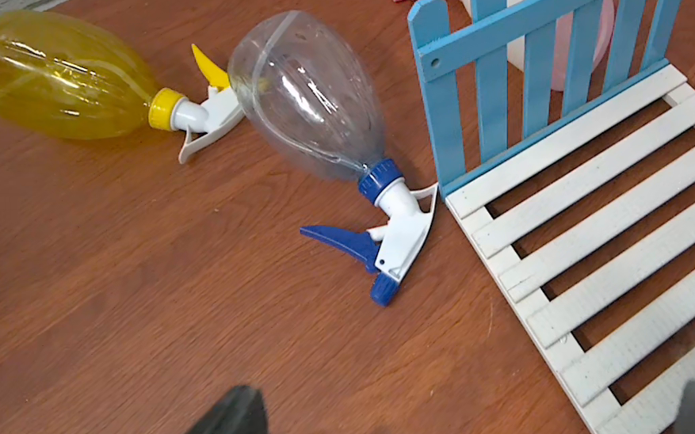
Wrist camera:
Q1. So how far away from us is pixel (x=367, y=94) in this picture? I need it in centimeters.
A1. 38.6cm.

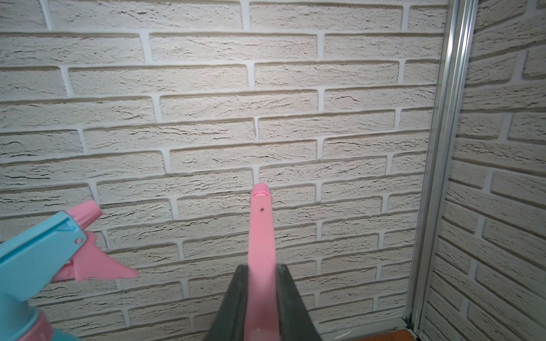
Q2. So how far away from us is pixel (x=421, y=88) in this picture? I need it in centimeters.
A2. 42.9cm.

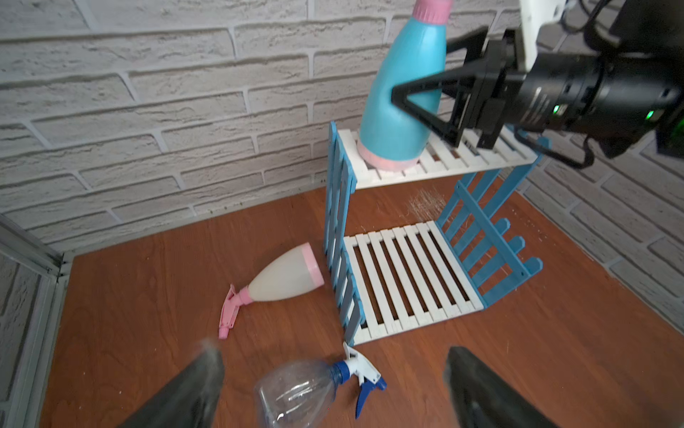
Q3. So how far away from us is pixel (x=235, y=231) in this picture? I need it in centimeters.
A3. 56.8cm.

